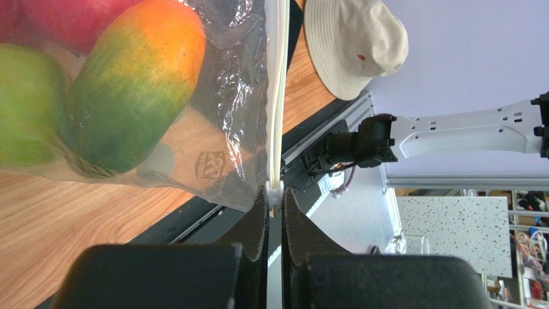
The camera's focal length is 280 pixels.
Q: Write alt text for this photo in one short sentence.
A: A robot's gripper holds the edge of a clear plastic bag of colorful fruit above a wooden surface.
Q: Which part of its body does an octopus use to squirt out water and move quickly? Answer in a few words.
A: Its siphon
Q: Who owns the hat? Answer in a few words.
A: Can't tell from the photo
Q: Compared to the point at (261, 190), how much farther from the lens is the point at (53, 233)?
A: 10.4 centimetres
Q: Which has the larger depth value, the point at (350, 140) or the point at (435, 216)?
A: The point at (435, 216)
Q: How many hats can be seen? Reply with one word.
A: One
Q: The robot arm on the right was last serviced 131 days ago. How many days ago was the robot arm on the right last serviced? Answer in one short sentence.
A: It was last serviced 131 days ago.
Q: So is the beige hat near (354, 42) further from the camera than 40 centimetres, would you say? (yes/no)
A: Yes
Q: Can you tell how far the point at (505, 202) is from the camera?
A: 195.3 centimetres
